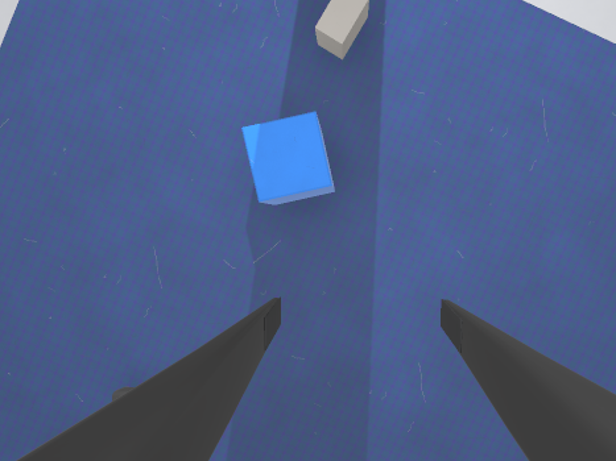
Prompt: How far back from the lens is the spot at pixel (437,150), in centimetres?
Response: The depth is 27.0 centimetres.

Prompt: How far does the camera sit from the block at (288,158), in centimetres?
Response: It's 23.3 centimetres away.

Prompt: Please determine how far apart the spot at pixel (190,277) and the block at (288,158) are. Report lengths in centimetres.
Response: The distance is about 14.6 centimetres.

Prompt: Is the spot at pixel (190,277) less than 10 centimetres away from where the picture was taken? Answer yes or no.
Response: no

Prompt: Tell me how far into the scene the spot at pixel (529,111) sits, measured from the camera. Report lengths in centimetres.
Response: Maybe 25.8 centimetres.

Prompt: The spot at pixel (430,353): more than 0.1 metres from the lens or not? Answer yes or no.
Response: yes

